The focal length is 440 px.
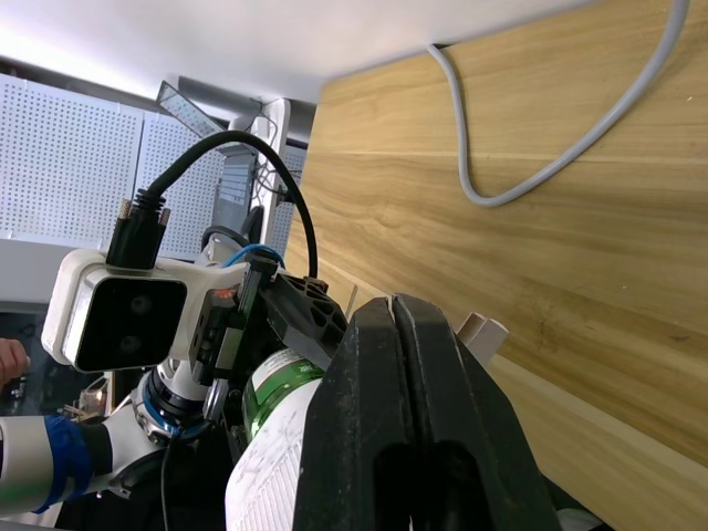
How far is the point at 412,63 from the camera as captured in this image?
463 mm

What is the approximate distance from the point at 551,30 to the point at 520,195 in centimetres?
12.5

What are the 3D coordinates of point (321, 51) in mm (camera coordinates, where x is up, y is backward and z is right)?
(274, -534, -44)

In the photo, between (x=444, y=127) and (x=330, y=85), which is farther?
(x=330, y=85)

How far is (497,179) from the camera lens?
1.116 feet

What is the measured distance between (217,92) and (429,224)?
0.796 meters

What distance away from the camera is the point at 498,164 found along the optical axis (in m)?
0.341

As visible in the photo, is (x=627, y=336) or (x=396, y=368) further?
(x=627, y=336)

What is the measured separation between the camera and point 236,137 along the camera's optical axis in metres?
0.216

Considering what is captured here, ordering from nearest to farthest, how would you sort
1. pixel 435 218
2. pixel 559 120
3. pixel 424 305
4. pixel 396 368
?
1. pixel 396 368
2. pixel 424 305
3. pixel 559 120
4. pixel 435 218

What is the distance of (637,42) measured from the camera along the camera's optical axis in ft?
0.841

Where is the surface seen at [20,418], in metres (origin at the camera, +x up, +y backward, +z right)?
(-0.112, -0.320, -0.254)

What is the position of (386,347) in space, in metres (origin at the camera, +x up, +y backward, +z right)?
(-0.013, -0.072, 0.005)

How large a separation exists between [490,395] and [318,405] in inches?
1.08

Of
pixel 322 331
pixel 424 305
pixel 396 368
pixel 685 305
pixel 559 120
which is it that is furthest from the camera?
pixel 559 120

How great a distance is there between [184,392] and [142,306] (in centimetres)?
15.9

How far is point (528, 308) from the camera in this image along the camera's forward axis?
302 mm

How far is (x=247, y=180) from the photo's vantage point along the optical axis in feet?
3.478

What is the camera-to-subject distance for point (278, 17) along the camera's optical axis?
1.491ft

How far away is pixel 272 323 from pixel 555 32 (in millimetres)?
297

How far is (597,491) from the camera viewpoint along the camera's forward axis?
24.7 centimetres

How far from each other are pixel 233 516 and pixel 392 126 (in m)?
0.434

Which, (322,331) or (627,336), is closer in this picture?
(322,331)
